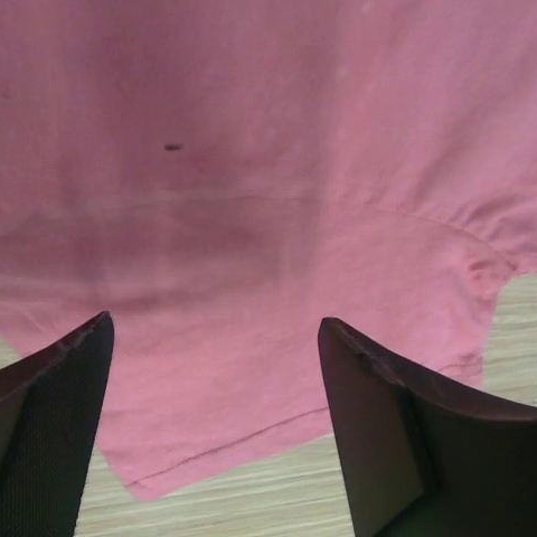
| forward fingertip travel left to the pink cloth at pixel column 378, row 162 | 4.4 cm |
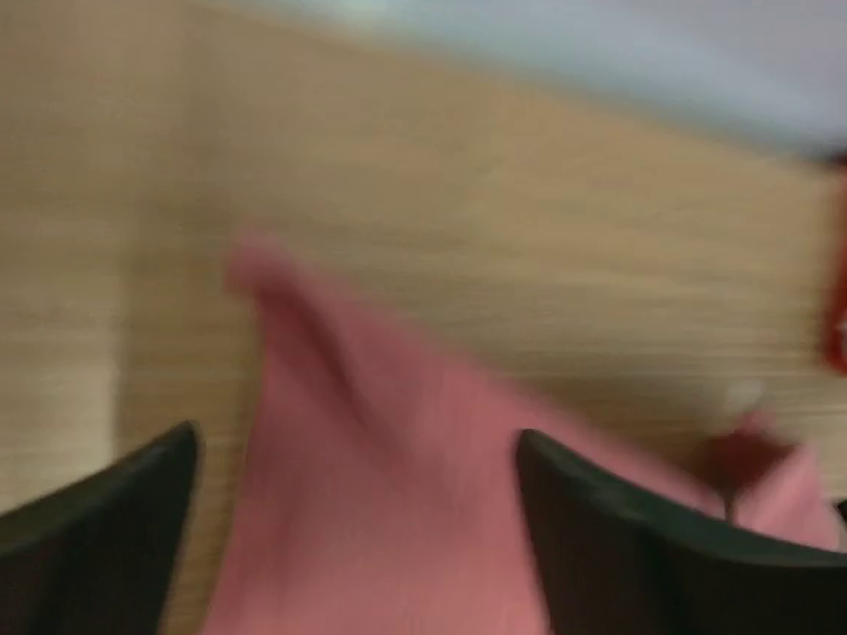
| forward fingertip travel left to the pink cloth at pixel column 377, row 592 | 3.4 cm |
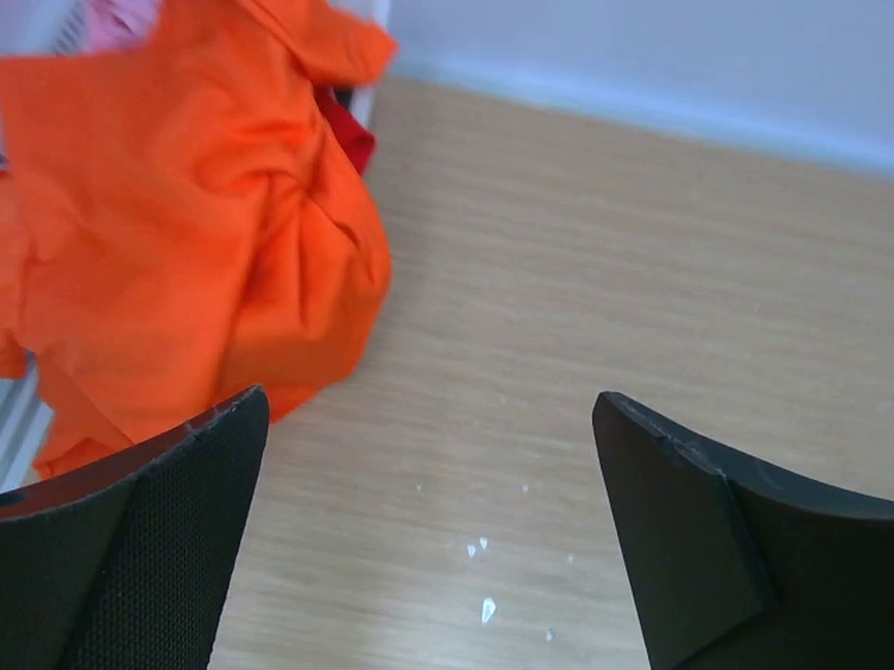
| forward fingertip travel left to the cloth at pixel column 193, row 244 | 16.3 cm |
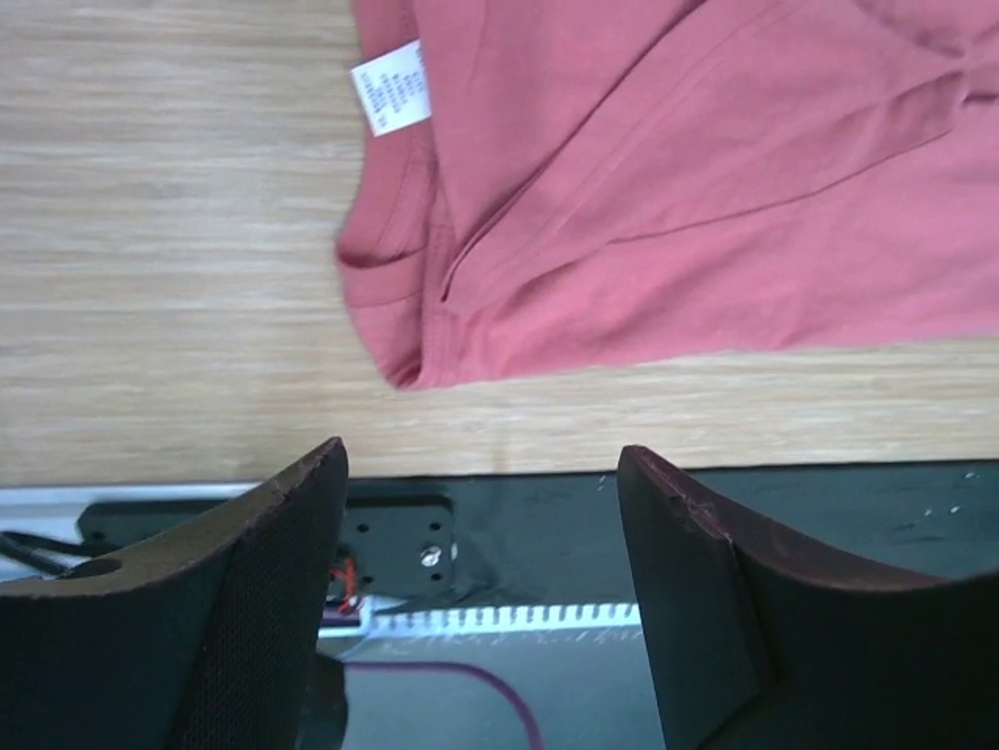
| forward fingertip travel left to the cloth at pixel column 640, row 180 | 15.6 cm |
